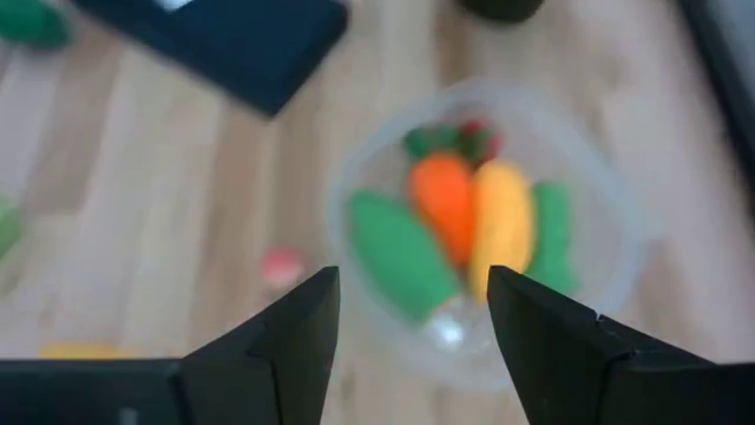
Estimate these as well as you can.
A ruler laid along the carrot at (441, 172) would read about 61 mm.
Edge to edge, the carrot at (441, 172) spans 34 mm.
